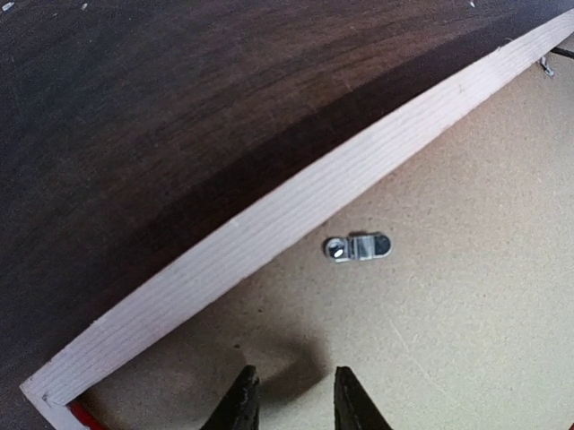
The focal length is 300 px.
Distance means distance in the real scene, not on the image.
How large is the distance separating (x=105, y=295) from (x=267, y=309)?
6.1 centimetres

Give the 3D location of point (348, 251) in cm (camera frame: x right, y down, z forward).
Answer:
(1.9, 0.9, 10.4)

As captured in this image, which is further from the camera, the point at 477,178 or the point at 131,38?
the point at 477,178

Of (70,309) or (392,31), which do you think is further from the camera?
(392,31)

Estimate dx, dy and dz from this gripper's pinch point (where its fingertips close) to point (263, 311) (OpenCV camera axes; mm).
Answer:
(-12, -23, 6)

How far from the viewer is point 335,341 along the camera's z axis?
10.4 centimetres

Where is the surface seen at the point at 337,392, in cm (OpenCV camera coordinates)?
(1.4, 5.5, 8.7)

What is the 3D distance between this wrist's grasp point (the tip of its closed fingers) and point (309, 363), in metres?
0.010

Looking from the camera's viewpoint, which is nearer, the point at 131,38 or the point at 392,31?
the point at 131,38

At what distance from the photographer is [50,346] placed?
90 millimetres

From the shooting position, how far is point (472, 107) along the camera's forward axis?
11.3 cm

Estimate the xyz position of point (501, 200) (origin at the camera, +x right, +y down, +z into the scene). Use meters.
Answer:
(0.095, -0.011, 0.116)

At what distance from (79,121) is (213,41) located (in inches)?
2.36

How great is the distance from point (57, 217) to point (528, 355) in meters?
0.238

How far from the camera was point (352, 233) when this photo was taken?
0.342 feet

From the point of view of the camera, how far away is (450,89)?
107 mm

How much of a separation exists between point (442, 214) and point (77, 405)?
0.171 meters

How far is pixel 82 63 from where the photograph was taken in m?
0.088

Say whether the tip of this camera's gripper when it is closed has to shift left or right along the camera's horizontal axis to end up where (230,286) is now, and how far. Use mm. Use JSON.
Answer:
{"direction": "left", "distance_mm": 22}

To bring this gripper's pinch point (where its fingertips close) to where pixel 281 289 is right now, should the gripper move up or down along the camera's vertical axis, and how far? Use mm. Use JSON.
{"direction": "up", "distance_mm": 31}

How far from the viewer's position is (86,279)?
9.3 cm

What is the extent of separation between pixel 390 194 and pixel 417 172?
0.050 feet

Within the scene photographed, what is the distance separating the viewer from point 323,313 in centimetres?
10.3

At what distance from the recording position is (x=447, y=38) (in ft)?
0.389

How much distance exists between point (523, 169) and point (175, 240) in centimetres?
16.0
